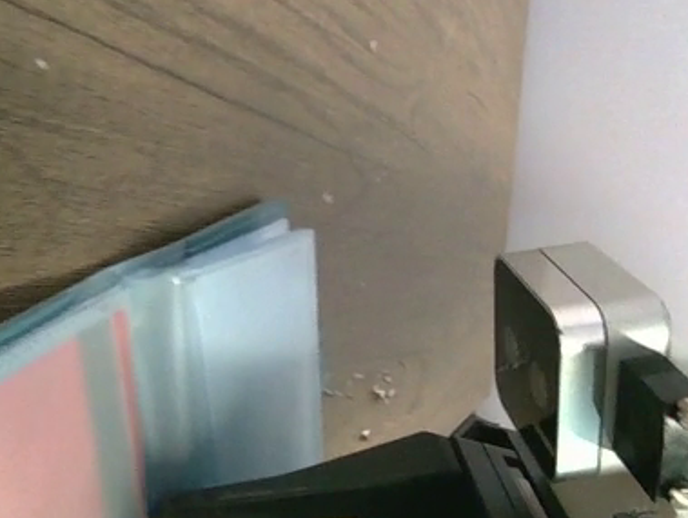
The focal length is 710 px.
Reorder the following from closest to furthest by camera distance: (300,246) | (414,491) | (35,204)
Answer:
(35,204) < (414,491) < (300,246)

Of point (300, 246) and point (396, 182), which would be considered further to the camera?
point (396, 182)

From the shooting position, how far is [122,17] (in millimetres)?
159

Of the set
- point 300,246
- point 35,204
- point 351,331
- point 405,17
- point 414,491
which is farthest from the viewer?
point 405,17

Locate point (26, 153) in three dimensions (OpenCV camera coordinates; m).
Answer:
(-0.061, -0.020, 0.134)

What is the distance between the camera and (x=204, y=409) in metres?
0.174

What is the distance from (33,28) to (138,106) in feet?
0.115

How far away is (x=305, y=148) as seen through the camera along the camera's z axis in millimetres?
256

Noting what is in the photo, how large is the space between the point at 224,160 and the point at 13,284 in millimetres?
84

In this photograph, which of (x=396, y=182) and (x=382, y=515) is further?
(x=396, y=182)

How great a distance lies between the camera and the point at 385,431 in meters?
0.384

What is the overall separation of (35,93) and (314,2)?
142mm

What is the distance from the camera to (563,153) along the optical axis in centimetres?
75.0

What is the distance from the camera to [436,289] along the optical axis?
466 mm

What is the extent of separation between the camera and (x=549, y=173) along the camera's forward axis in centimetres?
75.5

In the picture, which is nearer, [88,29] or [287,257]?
[88,29]

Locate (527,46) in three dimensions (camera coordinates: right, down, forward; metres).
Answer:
(0.189, -0.220, 0.766)

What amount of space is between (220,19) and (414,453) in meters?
0.129

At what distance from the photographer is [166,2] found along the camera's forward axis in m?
0.173

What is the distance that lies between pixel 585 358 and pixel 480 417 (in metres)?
0.573

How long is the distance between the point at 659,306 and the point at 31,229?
0.405 ft

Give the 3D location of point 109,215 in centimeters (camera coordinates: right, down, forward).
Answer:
(-5.3, -1.0, 15.9)

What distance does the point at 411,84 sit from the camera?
0.373m
